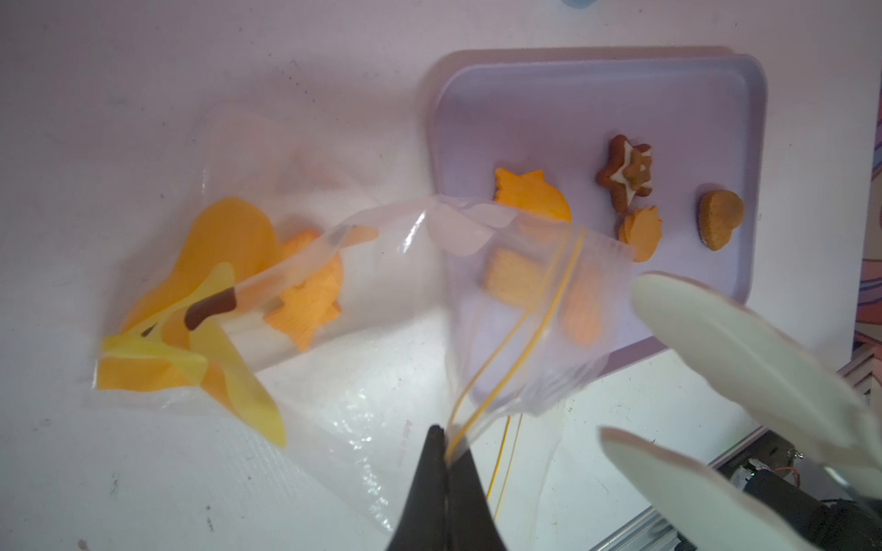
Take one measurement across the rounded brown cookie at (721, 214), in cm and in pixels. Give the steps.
Physical size ≈ 5.0 cm
Opposite edges: (721, 190), (721, 248)
Size in pixels = 248 − 190 = 58 px
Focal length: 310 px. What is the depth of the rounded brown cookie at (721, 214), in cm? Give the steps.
Depth = focal length × physical size ÷ size in pixels = 310 × 5.0 ÷ 58 = 26.7 cm
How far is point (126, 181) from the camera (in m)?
0.15
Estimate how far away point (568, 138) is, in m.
0.22
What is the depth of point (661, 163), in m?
0.26
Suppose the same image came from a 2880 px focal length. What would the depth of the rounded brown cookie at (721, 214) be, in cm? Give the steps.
Depth = focal length × physical size ÷ size in pixels = 2880 × 5.0 ÷ 58 = 248.3 cm
